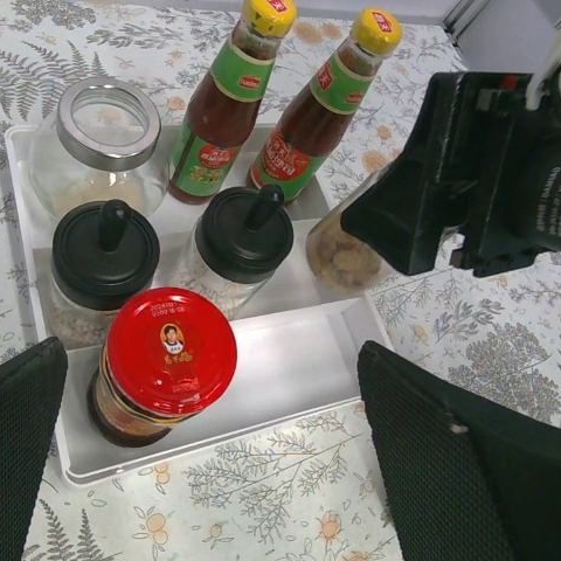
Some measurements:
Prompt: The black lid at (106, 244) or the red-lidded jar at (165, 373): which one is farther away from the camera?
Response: The black lid.

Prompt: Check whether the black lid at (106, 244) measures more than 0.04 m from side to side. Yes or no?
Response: Yes.

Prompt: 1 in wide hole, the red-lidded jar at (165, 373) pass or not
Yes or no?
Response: No.

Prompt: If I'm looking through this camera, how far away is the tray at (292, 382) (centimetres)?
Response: 41.1 cm.

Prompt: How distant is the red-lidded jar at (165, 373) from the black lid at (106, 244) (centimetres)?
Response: 8.3 cm.

